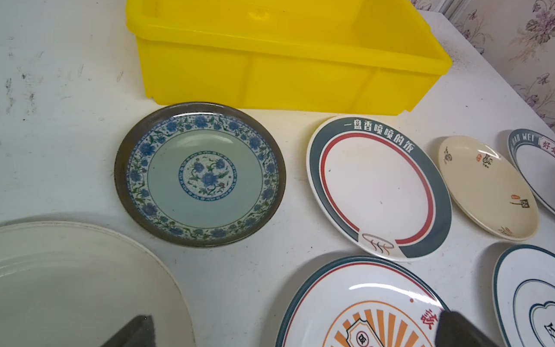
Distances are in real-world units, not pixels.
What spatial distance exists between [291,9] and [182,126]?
1.001ft

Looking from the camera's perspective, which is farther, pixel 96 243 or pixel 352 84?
pixel 352 84

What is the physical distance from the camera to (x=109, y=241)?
218 millimetres

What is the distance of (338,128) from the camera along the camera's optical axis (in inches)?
14.02

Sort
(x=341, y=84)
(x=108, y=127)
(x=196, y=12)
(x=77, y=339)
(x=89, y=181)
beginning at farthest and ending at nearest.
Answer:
(x=196, y=12) > (x=341, y=84) > (x=108, y=127) > (x=89, y=181) > (x=77, y=339)

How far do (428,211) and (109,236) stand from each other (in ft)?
1.029

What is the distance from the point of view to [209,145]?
0.994ft

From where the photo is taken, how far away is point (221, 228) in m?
0.259

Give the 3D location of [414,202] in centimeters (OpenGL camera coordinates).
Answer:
(16.2, -3.1, -33.1)

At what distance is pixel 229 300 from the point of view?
0.236 meters

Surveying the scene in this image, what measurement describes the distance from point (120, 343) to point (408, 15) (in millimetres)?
474

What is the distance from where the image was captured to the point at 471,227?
342 mm

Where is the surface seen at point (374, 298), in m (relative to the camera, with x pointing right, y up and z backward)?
(0.087, -0.103, -0.256)

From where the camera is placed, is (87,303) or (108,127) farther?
(108,127)

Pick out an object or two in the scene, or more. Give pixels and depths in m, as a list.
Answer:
- bear-printed white plate (23, 313): 0.205 m

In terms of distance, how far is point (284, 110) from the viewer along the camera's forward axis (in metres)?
0.363

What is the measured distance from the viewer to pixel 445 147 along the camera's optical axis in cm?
39.7

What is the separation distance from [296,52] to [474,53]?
1.878ft
